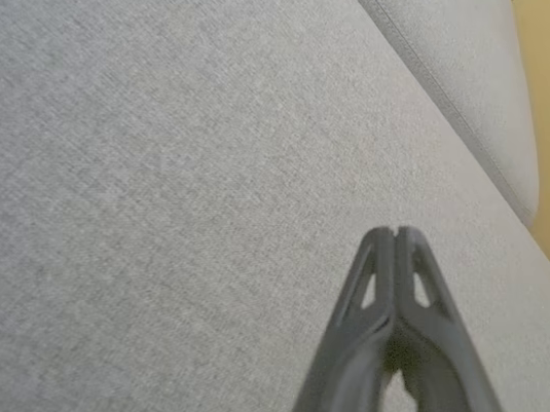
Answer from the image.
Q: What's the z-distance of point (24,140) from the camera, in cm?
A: Close to 16.3 centimeters.
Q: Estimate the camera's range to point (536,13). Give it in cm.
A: Depth: 126.9 centimeters.
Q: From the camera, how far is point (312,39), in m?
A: 0.300 meters.
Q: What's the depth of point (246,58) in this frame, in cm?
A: Approximately 24.6 centimeters.
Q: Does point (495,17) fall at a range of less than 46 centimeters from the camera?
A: nope
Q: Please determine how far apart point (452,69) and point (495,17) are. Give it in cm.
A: About 33.7 centimeters.
